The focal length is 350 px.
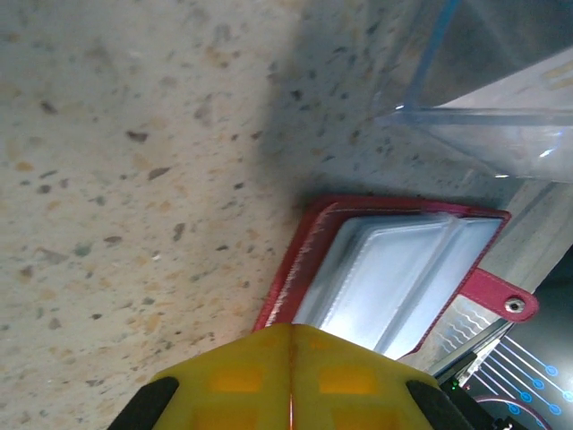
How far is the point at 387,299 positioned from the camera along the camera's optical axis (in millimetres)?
129

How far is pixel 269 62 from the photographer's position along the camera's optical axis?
0.201 ft

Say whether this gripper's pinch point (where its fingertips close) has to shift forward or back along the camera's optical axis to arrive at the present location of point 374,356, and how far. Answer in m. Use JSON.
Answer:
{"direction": "back", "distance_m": 0.022}

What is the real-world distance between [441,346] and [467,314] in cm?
4.0

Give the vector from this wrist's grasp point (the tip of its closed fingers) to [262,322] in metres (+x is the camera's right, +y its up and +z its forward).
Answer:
(-0.008, 0.004, 0.005)

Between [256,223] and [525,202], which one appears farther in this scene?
[525,202]

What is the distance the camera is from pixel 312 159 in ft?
0.266

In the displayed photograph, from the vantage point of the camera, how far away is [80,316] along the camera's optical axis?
6.6cm

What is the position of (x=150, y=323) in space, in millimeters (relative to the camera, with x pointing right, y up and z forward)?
(-31, -25, 79)

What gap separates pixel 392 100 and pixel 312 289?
2.14 inches

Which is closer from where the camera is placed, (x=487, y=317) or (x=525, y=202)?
(x=525, y=202)

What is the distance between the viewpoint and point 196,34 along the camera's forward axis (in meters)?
0.052

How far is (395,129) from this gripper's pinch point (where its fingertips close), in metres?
0.064

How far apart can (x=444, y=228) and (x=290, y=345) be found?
8.1 centimetres

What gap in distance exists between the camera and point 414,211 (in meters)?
0.119

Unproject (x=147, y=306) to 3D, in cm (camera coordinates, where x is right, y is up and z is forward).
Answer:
(-3.0, -2.0, 7.5)

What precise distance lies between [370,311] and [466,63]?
85mm

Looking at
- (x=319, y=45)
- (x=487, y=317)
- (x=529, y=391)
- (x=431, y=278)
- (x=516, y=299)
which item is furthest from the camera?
(x=529, y=391)

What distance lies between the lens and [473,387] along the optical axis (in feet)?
2.265

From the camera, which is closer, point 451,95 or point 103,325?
point 103,325

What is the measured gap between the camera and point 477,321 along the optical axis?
1.232 feet

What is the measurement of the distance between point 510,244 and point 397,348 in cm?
14.7

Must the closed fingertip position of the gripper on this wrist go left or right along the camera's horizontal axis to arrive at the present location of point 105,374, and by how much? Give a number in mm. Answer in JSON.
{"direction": "left", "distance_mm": 43}

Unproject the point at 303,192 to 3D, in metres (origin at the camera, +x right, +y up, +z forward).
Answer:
(0.004, 0.005, 0.086)

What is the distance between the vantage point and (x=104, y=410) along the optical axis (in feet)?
0.279

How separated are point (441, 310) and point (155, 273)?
184 millimetres

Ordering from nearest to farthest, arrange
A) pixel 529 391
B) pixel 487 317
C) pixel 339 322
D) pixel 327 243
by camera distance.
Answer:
pixel 327 243 < pixel 339 322 < pixel 487 317 < pixel 529 391
